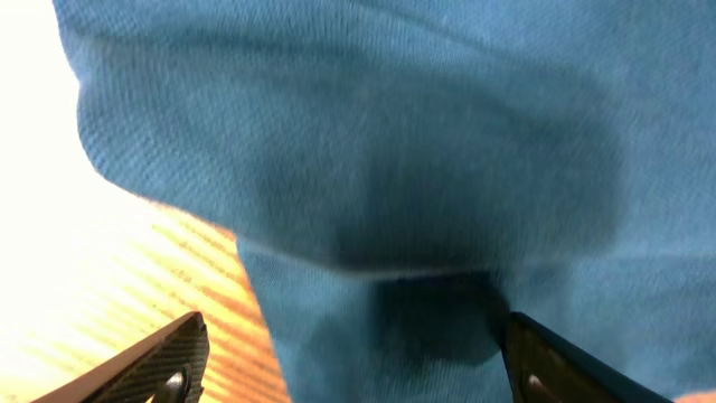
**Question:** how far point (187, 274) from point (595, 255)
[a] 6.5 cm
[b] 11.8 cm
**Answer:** [b]

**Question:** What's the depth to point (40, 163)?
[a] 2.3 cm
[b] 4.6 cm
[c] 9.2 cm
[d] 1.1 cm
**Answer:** [c]

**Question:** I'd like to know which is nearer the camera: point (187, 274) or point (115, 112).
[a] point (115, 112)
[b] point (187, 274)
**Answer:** [a]

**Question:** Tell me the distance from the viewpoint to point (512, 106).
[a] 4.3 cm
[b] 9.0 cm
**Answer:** [b]

